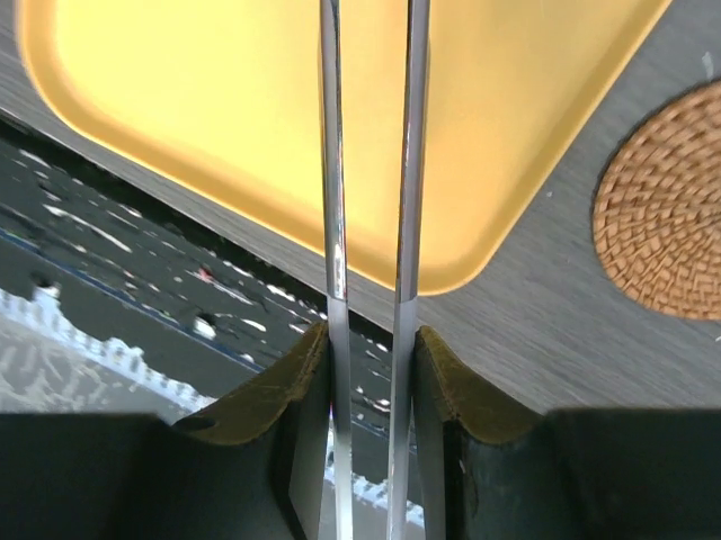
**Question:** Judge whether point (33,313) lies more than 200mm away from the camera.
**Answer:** Yes.

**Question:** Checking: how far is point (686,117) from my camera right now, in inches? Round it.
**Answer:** 7in.

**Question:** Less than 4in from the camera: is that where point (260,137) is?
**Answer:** No.

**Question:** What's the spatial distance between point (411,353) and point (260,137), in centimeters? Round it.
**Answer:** 14cm.

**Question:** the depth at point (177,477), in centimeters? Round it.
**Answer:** 4cm.

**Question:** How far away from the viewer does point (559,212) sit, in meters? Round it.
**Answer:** 0.21m.

